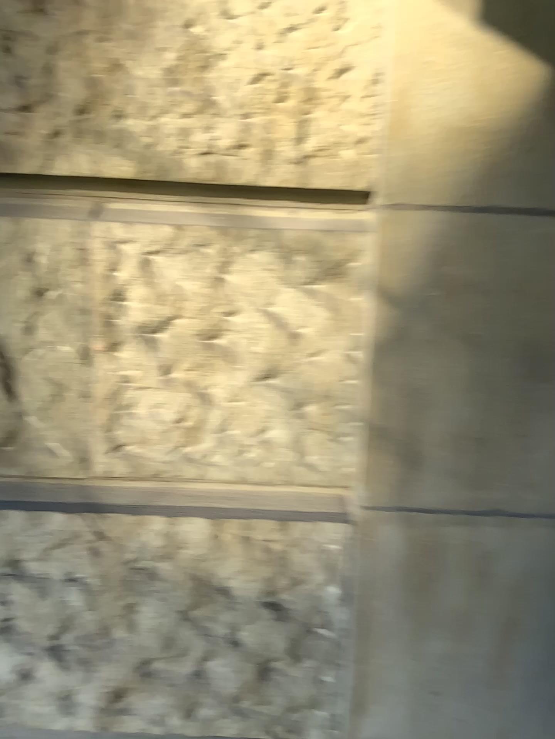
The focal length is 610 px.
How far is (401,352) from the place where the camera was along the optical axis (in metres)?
1.01

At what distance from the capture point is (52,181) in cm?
106

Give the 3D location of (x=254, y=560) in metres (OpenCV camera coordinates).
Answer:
(-0.04, 0.36, 1.11)

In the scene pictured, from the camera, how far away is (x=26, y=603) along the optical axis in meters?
1.13

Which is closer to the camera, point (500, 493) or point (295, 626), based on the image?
point (500, 493)

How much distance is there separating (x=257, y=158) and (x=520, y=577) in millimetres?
848

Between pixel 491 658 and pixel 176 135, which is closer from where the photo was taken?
pixel 176 135

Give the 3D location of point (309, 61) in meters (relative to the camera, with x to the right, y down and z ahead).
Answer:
(0.05, -0.47, 0.96)

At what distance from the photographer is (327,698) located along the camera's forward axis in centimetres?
115

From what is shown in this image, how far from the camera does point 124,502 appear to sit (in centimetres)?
112

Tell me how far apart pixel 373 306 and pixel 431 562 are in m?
0.46

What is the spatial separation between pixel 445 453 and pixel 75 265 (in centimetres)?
70

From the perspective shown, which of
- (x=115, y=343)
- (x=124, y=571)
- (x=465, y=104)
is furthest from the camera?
(x=124, y=571)

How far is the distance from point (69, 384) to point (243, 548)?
0.42m

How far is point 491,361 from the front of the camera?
39.8 inches

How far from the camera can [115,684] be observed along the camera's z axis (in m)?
1.15

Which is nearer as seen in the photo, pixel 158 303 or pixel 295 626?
pixel 158 303

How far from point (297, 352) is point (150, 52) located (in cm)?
53

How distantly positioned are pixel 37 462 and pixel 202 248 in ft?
1.57

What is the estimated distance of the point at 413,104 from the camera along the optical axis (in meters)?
0.95

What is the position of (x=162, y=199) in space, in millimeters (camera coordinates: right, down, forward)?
(-197, -279, 1054)

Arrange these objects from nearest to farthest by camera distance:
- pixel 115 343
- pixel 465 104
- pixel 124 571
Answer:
1. pixel 465 104
2. pixel 115 343
3. pixel 124 571

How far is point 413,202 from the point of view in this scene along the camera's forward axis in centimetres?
97
